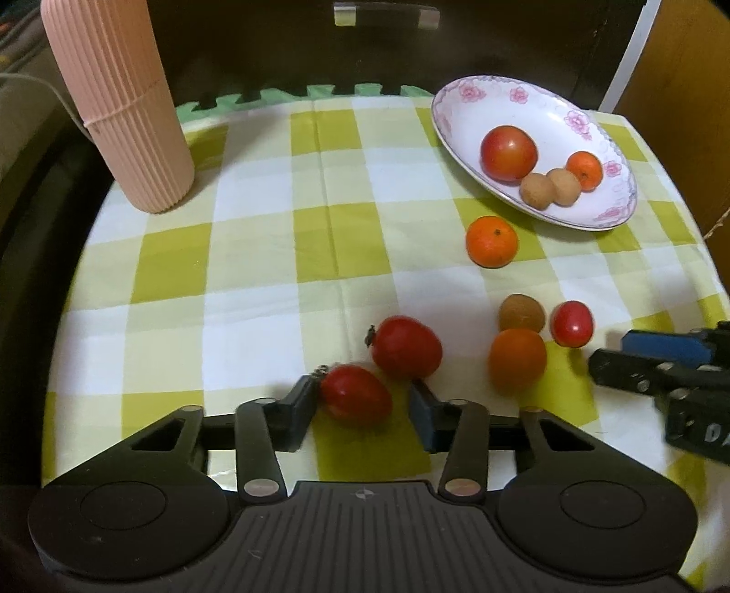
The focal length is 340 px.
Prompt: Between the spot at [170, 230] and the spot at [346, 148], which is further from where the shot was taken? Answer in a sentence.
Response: Between the spot at [346, 148] and the spot at [170, 230], the greater distance from the camera belongs to the spot at [346, 148].

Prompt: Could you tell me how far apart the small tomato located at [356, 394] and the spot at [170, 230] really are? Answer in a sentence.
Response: The distance from the small tomato located at [356, 394] to the spot at [170, 230] is 174 millimeters.

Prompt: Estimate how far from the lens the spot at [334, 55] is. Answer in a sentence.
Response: The camera is separated from the spot at [334, 55] by 258 millimeters.

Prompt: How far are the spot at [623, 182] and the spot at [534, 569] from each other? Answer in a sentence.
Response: distance from the spot at [623, 182] to the spot at [534, 569] is roughly 302 millimeters

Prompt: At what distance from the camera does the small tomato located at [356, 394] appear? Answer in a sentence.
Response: The photo places the small tomato located at [356, 394] at a depth of 142 millimeters.

